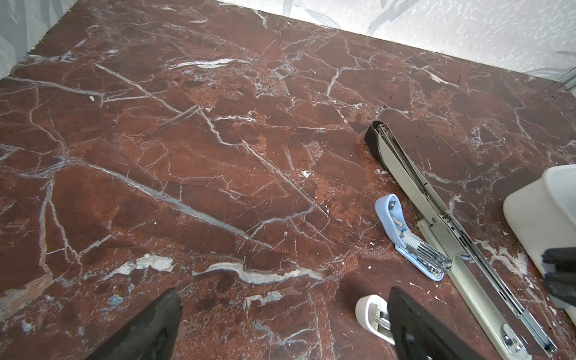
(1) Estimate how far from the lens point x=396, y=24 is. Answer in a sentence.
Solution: From where the picture was taken, point x=396, y=24 is about 0.499 m away.
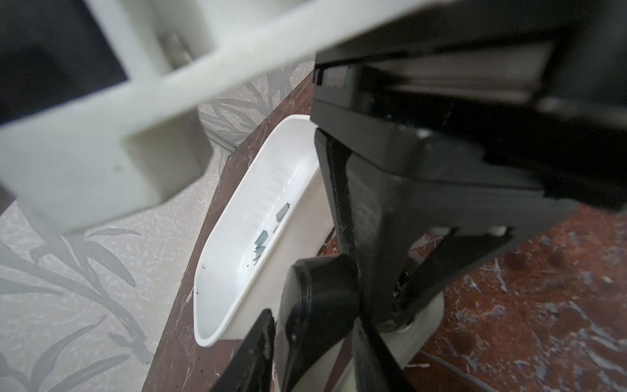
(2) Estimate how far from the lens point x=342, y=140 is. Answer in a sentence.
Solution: From where the picture was taken, point x=342, y=140 is about 0.066 m away.
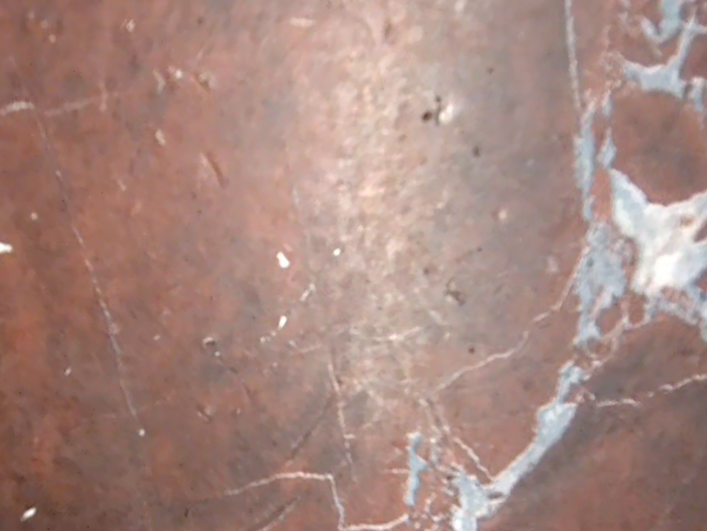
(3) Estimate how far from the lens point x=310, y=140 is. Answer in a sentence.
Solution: From where the picture was taken, point x=310, y=140 is about 0.102 m away.
